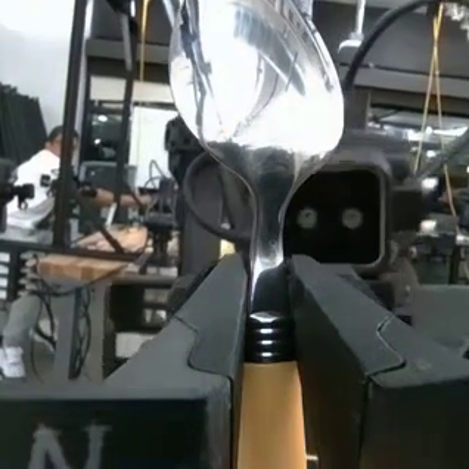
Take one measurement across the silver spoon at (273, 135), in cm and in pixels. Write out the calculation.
Actual span: about 3.4 cm
Opposite edges: (215, 157), (343, 110)
Span in the image = sqrt((343 - 215)^2 + (157 - 110)^2) = 136 px
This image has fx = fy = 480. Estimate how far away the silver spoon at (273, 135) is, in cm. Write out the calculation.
Distance = focal length * actual span / span in the image = 480 * 3.4 / 136 = 12.0 cm
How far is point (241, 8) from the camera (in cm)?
12.0
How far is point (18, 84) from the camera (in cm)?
431.0
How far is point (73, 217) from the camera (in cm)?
175.3
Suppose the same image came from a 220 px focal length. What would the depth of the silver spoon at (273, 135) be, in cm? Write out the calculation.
Distance = focal length * actual span / span in the image = 220 * 3.4 / 136 = 5.5 cm
